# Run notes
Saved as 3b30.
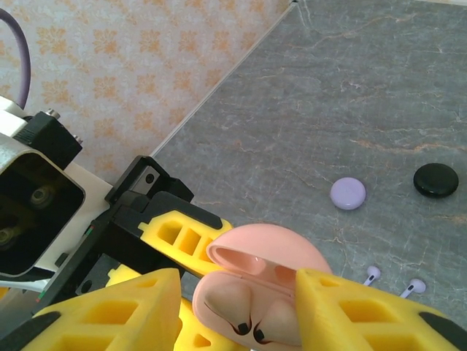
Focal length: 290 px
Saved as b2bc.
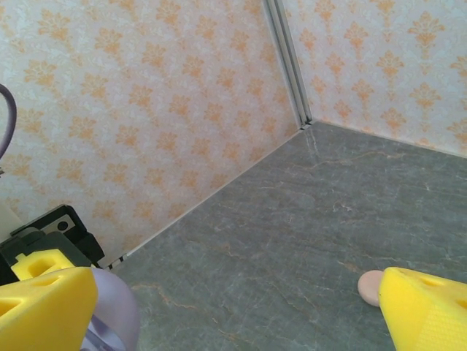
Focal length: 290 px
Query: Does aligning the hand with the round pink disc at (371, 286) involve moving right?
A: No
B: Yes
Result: B
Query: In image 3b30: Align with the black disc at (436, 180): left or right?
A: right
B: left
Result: A
